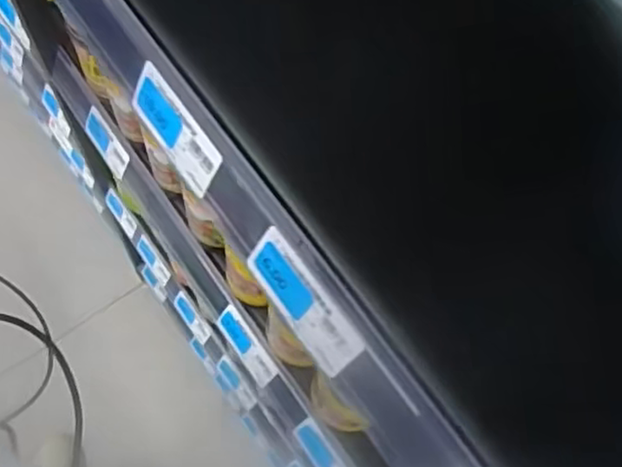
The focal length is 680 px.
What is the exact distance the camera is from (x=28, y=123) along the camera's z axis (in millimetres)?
1599

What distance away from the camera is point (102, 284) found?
1467 millimetres

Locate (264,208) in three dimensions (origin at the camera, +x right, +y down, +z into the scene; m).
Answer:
(-0.025, -0.013, 0.359)

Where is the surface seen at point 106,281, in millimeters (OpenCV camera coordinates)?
(-447, 105, 1465)

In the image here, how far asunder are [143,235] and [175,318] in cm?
40.9

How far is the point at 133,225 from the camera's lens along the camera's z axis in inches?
40.94

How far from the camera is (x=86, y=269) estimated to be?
1.485 meters

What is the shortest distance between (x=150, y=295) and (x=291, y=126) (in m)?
0.959

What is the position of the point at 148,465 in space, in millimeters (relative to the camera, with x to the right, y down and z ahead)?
(-337, 482, 1404)

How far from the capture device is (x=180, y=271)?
99.9 centimetres

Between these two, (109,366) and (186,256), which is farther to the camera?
(109,366)

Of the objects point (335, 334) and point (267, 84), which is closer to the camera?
point (335, 334)

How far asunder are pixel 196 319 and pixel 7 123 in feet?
3.044

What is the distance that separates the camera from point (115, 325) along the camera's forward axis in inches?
57.16

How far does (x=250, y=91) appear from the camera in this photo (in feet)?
1.720

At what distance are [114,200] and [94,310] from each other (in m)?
0.508

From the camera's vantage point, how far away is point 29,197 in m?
1.529

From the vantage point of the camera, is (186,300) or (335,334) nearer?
(335,334)

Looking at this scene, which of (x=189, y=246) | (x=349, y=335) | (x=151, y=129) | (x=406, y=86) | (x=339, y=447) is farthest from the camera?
(x=189, y=246)

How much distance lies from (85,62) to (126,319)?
0.880 meters

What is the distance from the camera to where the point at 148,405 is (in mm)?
1424

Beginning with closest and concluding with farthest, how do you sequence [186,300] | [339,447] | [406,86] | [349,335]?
[349,335] → [406,86] → [339,447] → [186,300]
